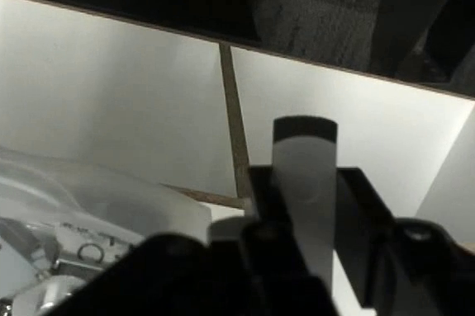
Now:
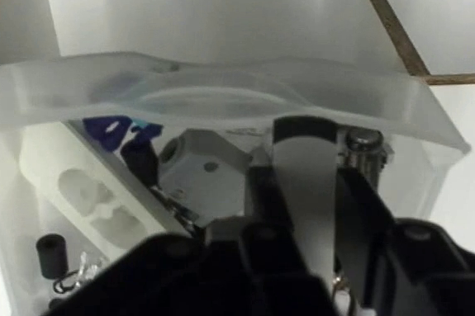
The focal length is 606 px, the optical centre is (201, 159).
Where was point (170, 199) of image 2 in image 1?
out of view
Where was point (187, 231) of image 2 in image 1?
out of view
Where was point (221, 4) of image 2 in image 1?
[106, 89]
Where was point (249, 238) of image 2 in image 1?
on the gripper
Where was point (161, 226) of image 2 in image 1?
out of view
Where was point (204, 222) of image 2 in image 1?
out of view
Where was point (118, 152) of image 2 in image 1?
out of view
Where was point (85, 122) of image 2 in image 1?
out of view
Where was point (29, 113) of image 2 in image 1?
out of view
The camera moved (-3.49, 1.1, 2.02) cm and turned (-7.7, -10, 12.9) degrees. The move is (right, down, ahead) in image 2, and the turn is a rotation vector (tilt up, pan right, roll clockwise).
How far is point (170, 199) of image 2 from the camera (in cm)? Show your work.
Match in image 1: out of view, so can't triangulate
Depth by eye ≈ 23.3 cm
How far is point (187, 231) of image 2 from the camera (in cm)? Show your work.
Match in image 1: out of view, so can't triangulate
Depth by eye ≈ 24.0 cm
